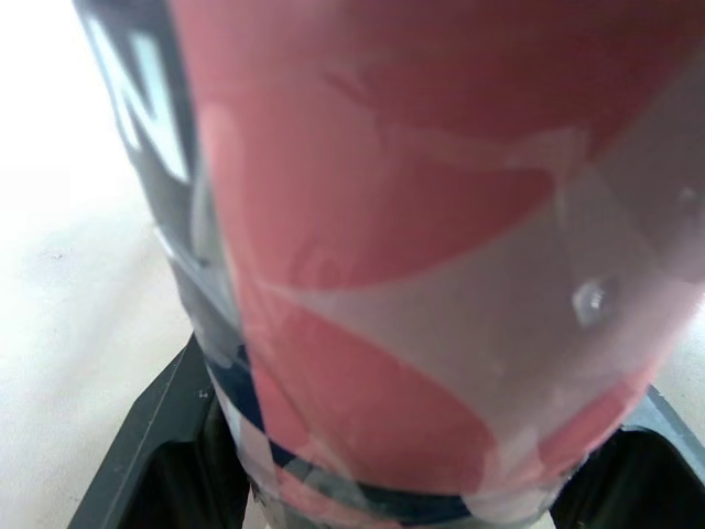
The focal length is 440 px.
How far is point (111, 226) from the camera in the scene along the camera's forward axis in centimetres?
13.4

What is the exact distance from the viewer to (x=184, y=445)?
0.198 feet

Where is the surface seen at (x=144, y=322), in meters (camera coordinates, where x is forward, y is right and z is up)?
(0.110, -0.053, -0.015)

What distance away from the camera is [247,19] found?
4.6 centimetres

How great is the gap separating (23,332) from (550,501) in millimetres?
121

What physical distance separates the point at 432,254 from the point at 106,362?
86 mm

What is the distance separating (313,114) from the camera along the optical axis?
4.8cm

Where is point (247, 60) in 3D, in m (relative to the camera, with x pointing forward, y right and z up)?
(0.048, -0.012, 0.023)

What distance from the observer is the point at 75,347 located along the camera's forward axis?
0.339 feet

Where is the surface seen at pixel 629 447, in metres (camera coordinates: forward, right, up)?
(0.064, 0.041, -0.027)

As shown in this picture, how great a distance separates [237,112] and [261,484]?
55mm

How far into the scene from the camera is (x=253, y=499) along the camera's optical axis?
0.080 meters

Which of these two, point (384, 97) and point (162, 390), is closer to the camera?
point (384, 97)

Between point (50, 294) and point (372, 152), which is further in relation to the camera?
point (50, 294)

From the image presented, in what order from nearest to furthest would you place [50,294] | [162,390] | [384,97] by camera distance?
[384,97] → [162,390] → [50,294]

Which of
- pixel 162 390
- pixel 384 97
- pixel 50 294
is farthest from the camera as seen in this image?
pixel 50 294

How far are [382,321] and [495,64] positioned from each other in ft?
0.106

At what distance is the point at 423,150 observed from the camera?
4.9 centimetres

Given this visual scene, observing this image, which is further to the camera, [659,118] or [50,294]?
[50,294]

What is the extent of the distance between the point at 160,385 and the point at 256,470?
20mm

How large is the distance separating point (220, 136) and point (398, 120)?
0.83 inches

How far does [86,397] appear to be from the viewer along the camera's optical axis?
9.5 centimetres

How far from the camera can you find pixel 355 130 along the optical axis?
0.158ft
